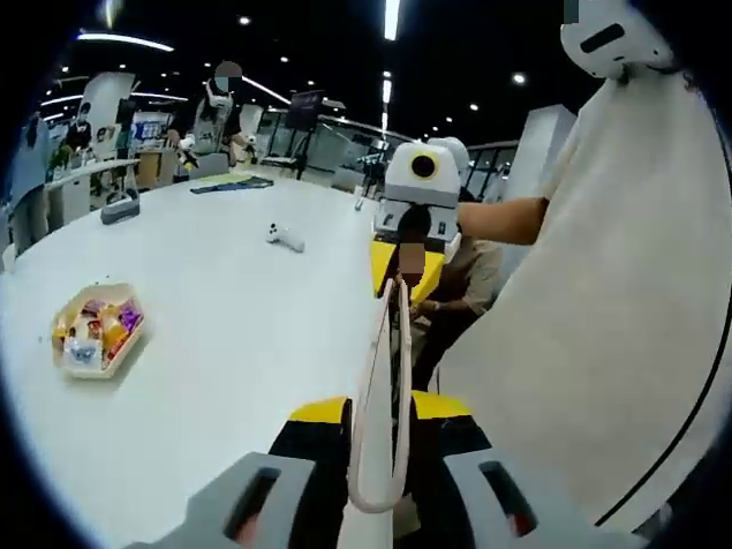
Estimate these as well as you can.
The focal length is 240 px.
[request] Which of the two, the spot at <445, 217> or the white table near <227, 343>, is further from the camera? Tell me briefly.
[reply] The white table near <227, 343> is the more distant one.
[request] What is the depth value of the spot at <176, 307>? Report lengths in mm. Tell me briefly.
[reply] Around 320mm.
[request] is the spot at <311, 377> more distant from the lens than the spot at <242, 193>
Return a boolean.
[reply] false
